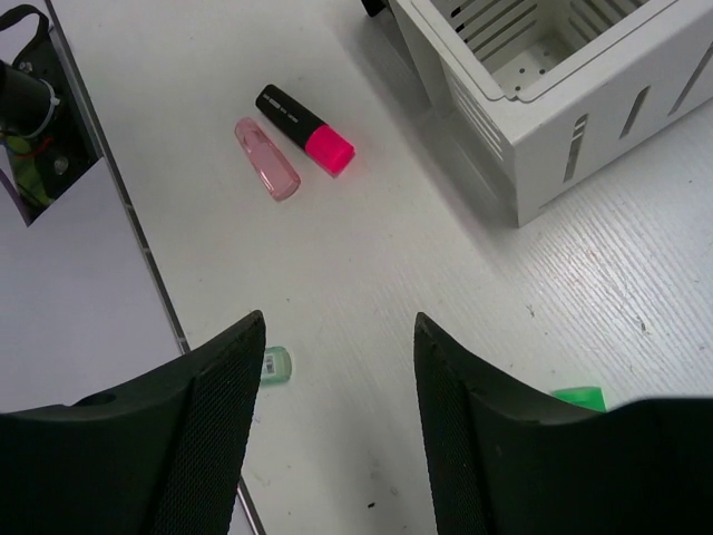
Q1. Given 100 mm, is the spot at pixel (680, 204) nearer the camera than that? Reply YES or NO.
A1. NO.

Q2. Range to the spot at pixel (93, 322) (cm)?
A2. About 41 cm.

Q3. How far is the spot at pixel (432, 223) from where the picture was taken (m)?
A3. Its depth is about 0.31 m.

